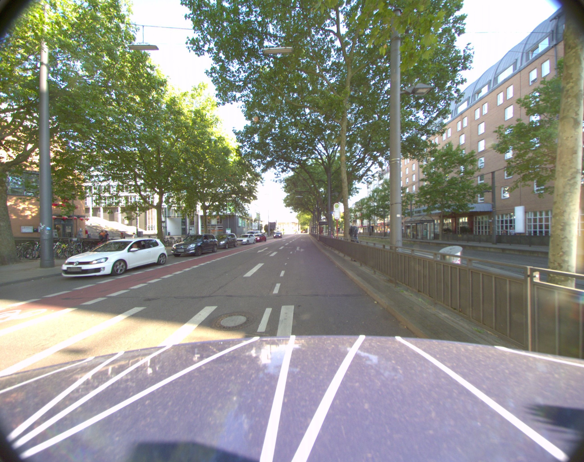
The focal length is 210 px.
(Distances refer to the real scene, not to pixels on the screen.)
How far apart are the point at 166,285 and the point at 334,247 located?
31.2 feet

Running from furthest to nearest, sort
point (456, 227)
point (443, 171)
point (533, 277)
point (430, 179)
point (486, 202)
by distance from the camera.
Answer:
point (456, 227) > point (486, 202) > point (430, 179) > point (443, 171) > point (533, 277)

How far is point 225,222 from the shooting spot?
195ft

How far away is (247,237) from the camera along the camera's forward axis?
2878cm

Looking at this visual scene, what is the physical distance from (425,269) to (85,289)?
9.66 metres

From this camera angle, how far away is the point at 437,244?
20.5 meters

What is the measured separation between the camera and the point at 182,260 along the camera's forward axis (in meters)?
13.3

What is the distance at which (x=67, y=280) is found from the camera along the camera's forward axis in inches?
286

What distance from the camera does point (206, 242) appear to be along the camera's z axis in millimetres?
15549

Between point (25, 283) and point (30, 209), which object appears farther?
point (30, 209)

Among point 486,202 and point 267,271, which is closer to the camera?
point 267,271

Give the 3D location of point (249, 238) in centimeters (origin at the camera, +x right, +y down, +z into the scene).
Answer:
(-610, 78, 2880)

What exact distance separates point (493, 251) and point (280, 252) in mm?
15172

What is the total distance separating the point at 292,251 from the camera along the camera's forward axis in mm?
17066

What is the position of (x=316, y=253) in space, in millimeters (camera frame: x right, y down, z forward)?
(1734, 1480, 15073)

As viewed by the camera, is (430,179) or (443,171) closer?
(443,171)

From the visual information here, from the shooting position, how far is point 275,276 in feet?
25.5

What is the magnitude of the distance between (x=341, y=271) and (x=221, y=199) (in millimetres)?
30840

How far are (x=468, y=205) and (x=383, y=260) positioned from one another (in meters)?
23.5

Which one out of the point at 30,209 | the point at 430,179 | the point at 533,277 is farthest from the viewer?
the point at 30,209

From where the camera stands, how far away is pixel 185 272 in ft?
29.8

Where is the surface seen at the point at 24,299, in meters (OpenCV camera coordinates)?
(-7.60, 1.86, 5.80)

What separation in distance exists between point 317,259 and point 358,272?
4.68 metres
